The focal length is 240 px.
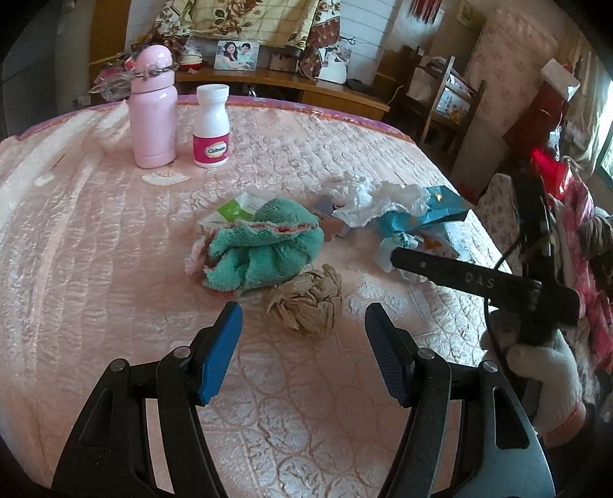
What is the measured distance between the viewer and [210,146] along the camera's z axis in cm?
26.0

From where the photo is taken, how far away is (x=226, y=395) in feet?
0.43

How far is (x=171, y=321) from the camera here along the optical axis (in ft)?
0.51

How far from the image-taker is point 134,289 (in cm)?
15.9

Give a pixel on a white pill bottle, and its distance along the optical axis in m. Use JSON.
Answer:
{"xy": [212, 127], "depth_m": 0.244}

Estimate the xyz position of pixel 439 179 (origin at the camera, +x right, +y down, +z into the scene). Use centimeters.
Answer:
(31.8, -16.6, 46.7)

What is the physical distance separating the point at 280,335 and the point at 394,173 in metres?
0.37

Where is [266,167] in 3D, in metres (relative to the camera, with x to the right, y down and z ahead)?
(-0.051, -0.116, 0.312)

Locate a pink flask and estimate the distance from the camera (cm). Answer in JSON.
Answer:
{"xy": [153, 107], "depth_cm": 20.0}

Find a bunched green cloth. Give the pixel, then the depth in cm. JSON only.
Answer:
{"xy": [265, 244], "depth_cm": 16.5}

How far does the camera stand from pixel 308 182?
30.9cm

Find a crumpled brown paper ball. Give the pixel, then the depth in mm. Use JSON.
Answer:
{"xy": [306, 303], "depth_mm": 145}

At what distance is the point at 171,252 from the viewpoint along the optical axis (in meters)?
0.19

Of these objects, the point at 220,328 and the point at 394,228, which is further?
the point at 394,228

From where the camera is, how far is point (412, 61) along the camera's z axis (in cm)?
109.4

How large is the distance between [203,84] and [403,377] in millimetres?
1484

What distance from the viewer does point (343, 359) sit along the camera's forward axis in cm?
16.8

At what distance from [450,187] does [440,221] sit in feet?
0.99

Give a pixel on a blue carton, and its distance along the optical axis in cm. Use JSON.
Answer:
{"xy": [430, 211], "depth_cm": 23.7}

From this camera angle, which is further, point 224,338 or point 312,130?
point 312,130

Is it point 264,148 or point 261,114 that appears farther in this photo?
point 261,114

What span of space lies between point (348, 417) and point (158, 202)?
274 millimetres

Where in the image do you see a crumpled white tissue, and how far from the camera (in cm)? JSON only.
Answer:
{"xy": [367, 199], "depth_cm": 22.8}
